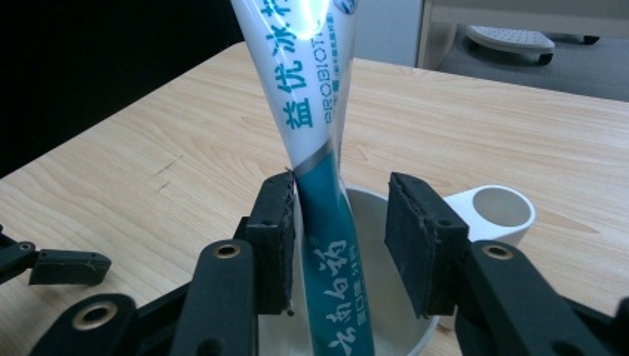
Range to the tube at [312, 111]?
8.2 centimetres

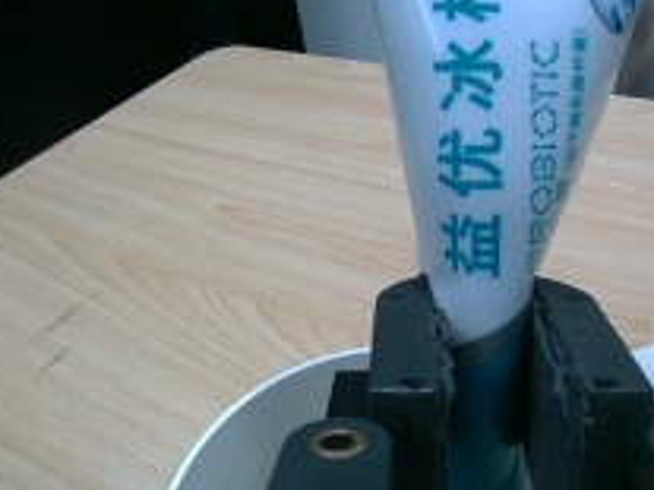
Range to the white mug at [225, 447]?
12.7 centimetres

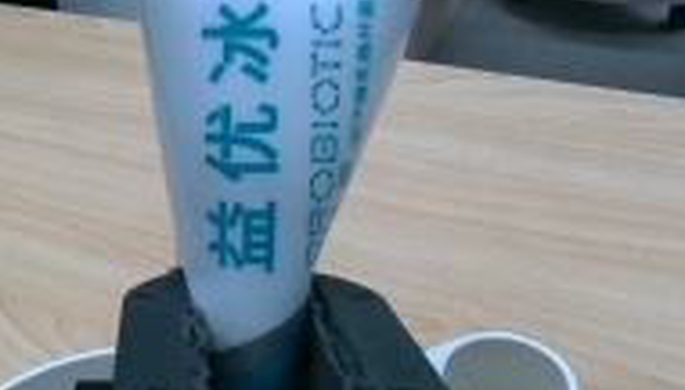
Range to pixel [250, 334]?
9.0 centimetres

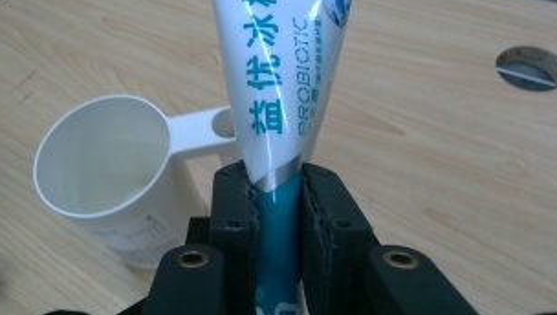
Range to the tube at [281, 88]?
9.1 centimetres

